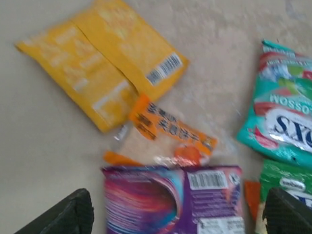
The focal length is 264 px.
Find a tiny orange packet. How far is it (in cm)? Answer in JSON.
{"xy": [167, 133], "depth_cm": 26.2}
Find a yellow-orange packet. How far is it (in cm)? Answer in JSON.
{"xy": [100, 57], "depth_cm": 28.0}
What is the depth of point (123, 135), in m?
0.255
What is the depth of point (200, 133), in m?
0.282
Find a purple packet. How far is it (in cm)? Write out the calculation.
Position in the image: (174, 219)
Endpoints: (106, 220), (244, 219)
Span in the image = sqrt((244 - 106)^2 + (220 - 219)^2) = 138 px
True span: about 12.0 cm
Distance from the camera = focal length * true span / span in the image = 264 * 12.0 / 138 = 23.0 cm
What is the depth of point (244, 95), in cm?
32.5
